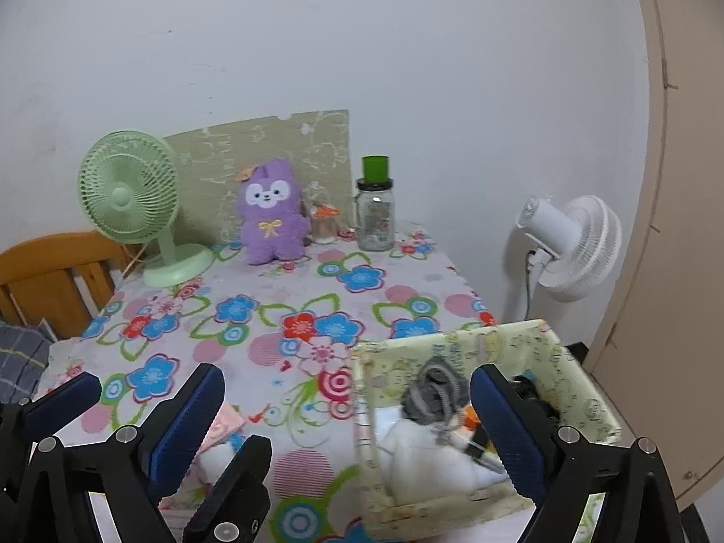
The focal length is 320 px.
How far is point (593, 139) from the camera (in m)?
0.684
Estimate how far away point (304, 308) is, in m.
0.491
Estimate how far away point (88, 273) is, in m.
0.686
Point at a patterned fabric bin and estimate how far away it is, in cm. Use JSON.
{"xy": [525, 347], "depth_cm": 28.4}
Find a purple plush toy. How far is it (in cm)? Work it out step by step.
Location: (275, 229)
Edges: (241, 214), (301, 207)
Size in pixels = sqrt((301 - 241)^2 + (214 - 207)^2) = 60 px
True size ≈ 12.4 cm
Depth = focal length * true size / size in pixels = 320 * 12.4 / 60 = 66.1 cm
